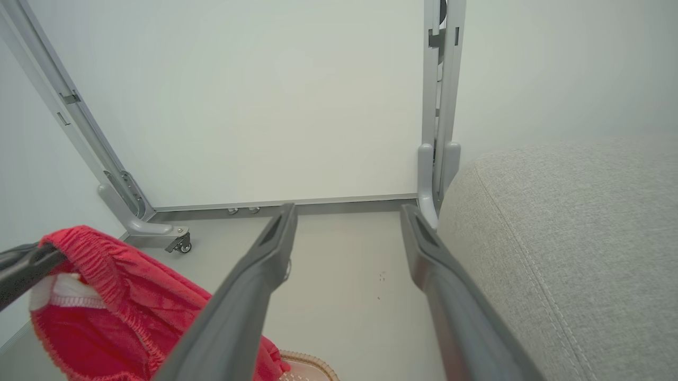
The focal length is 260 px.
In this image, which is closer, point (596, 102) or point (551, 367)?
point (551, 367)

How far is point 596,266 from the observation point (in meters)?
0.205

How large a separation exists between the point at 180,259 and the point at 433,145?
2.705 feet

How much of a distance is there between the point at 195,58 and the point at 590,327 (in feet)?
2.695

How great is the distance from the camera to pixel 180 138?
759 millimetres

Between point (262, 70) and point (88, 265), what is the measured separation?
0.585 metres

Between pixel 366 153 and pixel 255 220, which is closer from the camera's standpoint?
pixel 366 153

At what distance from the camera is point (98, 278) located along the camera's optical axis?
0.165 meters

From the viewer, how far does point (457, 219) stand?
14.94 inches

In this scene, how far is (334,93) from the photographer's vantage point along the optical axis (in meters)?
0.644

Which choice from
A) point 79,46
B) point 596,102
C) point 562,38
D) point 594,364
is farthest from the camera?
point 79,46

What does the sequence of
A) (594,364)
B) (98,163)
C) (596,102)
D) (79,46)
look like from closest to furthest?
(594,364)
(596,102)
(79,46)
(98,163)

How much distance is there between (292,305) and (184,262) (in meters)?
0.407

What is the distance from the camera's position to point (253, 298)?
71mm

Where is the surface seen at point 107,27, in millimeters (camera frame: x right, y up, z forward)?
(-567, 402, 609)

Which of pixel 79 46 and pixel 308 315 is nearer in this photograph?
pixel 308 315

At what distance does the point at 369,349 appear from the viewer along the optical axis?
0.501m

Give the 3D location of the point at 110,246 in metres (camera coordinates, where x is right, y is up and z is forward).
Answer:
(-0.154, -0.039, 0.172)

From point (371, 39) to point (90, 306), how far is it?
628 millimetres

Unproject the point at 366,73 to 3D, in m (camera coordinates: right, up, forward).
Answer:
(0.069, 0.276, 0.612)

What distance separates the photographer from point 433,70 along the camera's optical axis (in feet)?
1.941

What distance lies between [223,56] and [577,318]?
2.499ft

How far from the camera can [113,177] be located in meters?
0.795
